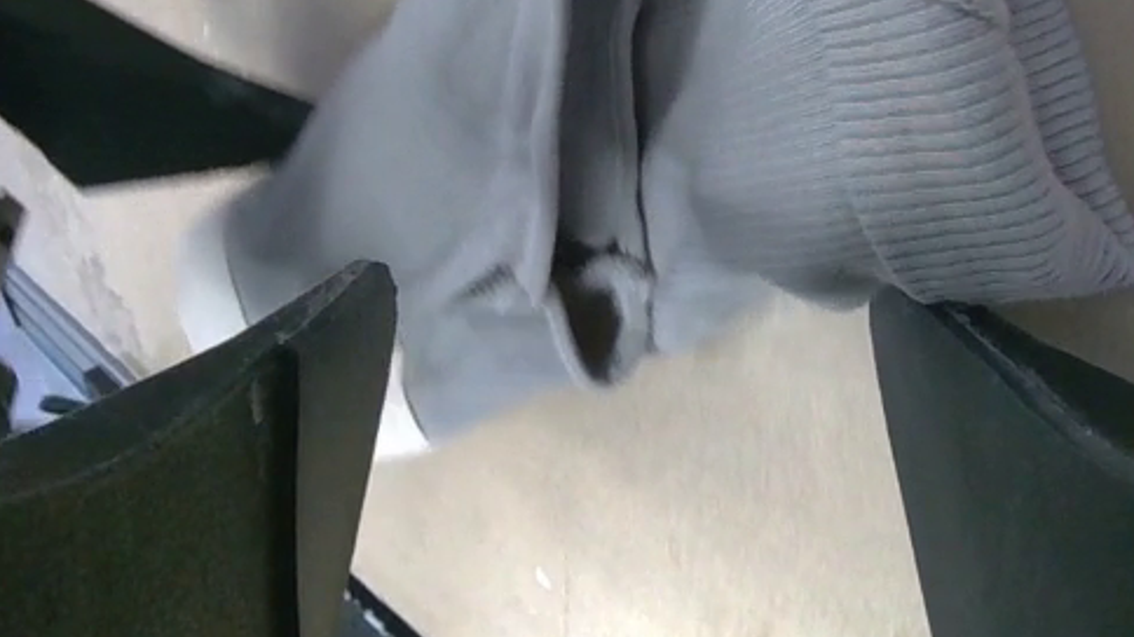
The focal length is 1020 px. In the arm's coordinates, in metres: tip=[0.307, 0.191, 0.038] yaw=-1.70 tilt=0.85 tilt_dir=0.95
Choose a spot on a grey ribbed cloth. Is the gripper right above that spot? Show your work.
Grey ribbed cloth: pixel (711, 87)
Spot straight below the gripper: (692, 243)
Error right in the picture ~ 0.001 m
Error up in the picture ~ 0.025 m
Picture right, in the arm's axes = (cos(yaw), sin(yaw)) = (cos(-1.70), sin(-1.70)) = (-0.129, -0.992)
Picture up, in the arm's axes = (-sin(yaw), cos(yaw)) = (0.992, -0.129)
Move = error right * picture right + error up * picture up = 0.001 * (-0.129, -0.992) + 0.025 * (0.992, -0.129) = (0.025, -0.004) m
New position = tip + move = (0.307, 0.191) + (0.025, -0.004) = (0.332, 0.187) m
Length of the move = sqrt(0.025**2 + (-0.004)**2) = 0.025 m
Lined up (within 0.02 m)? 0.025 >= 0.02, so no
